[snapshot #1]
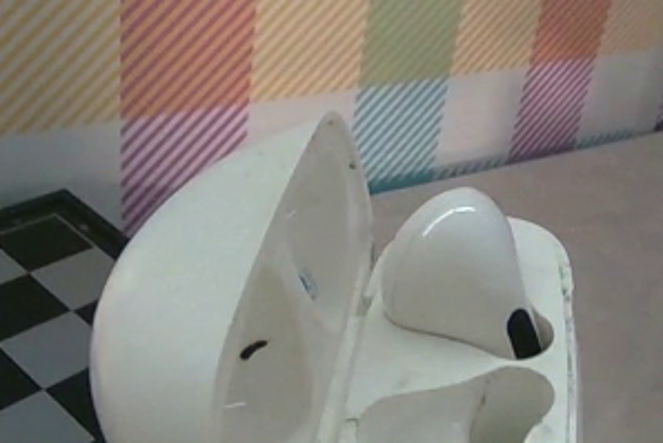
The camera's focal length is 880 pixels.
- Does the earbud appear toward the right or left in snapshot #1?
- right
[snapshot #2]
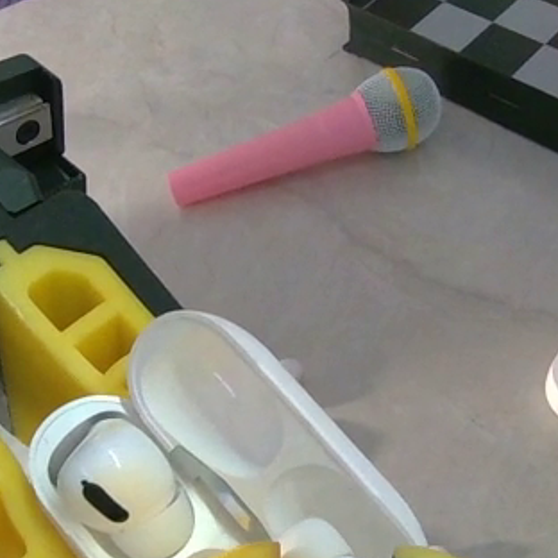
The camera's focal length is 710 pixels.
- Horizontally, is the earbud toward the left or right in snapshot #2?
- left
